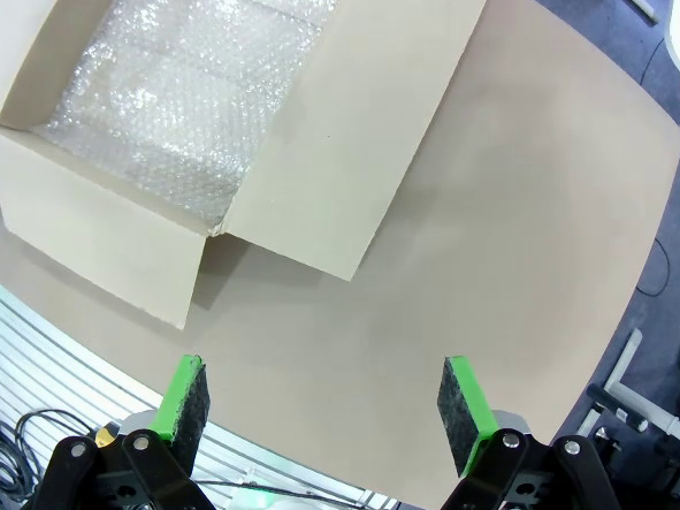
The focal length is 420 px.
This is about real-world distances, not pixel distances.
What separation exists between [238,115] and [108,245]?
17.3 centimetres

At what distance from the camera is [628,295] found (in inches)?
17.09

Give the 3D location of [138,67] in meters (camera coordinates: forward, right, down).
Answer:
(0.368, -0.208, -0.196)

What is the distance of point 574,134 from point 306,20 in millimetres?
317

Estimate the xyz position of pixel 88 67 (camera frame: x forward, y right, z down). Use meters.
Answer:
(0.362, -0.272, -0.206)

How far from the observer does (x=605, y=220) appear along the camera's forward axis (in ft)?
1.38

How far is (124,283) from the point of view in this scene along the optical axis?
0.34 m

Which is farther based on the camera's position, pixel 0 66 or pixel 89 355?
pixel 89 355

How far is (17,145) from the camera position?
279 millimetres

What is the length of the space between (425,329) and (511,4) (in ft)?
1.25

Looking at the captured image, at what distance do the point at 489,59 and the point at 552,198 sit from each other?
16.6 cm

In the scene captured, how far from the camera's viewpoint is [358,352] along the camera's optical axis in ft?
1.37

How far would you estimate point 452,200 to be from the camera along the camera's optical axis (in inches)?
16.03

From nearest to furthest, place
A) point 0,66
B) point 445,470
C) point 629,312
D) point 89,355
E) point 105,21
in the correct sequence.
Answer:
point 0,66 < point 105,21 < point 445,470 < point 89,355 < point 629,312

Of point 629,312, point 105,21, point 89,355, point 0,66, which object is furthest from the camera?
point 629,312

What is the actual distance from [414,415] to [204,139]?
0.36m

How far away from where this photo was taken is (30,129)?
0.34m

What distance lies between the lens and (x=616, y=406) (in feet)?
3.87

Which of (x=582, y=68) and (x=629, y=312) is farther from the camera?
(x=629, y=312)

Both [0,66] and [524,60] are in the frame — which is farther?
[524,60]

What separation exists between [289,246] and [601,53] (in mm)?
442

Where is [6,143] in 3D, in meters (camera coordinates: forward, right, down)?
(0.278, -0.299, -0.102)

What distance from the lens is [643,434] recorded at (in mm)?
1382
